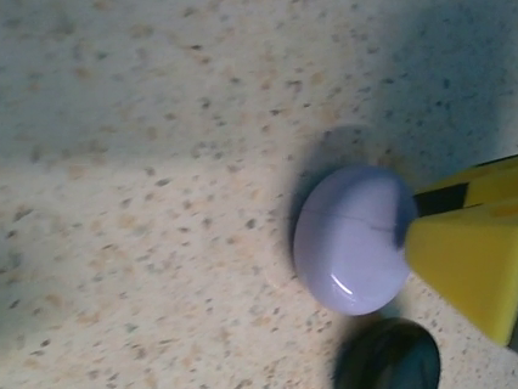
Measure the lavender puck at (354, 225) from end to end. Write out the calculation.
True span ≈ 4.7 cm
Edge pixels: (343, 313), (363, 165)
Span in the image = √((363 − 343)² + (313 − 165)²) = 149 px
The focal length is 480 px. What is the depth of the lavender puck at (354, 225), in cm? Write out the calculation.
Distance = focal length × true span / span in the image = 480 × 4.7 / 149 = 15.1 cm
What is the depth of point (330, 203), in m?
0.14
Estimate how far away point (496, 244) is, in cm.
12.2
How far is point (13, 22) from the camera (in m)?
0.10
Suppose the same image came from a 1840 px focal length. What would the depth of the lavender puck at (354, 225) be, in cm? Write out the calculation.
Distance = focal length × true span / span in the image = 1840 × 4.7 / 149 = 58.0 cm
